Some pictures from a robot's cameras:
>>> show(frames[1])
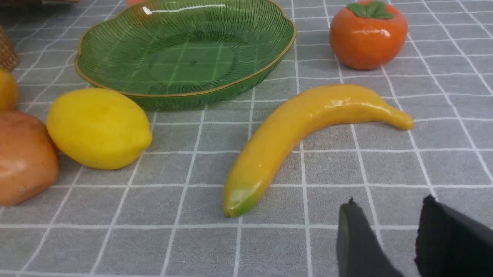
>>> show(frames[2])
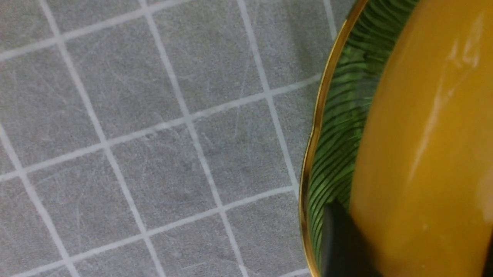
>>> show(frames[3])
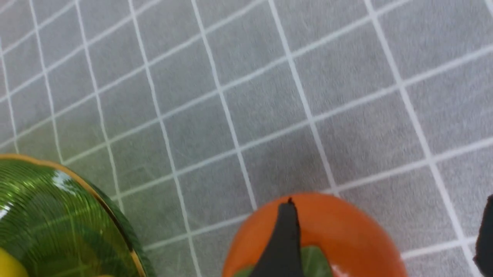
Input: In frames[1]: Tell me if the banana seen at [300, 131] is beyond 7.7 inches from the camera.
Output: Yes
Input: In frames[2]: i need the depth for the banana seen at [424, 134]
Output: I'd estimate 3.1 inches.
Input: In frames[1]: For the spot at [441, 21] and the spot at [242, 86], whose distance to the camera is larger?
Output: The spot at [441, 21], it's more distant.
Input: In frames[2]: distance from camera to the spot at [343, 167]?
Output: Estimated at 6.1 inches.
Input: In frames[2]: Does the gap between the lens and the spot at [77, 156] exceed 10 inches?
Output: No
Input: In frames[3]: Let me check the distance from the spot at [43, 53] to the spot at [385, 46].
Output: 10.4 inches
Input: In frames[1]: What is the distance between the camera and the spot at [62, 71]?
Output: Looks like 17.1 inches.
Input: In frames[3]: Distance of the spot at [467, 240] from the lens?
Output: Approximately 6.3 inches.
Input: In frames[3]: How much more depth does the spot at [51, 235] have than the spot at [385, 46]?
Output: That's about 3.3 inches.
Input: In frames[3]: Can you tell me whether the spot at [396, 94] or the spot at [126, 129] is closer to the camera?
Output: The spot at [396, 94] is nearer.
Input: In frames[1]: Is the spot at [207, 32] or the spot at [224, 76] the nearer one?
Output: Closer: the spot at [224, 76]
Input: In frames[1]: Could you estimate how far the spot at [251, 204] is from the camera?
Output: About 9.7 inches from the camera.
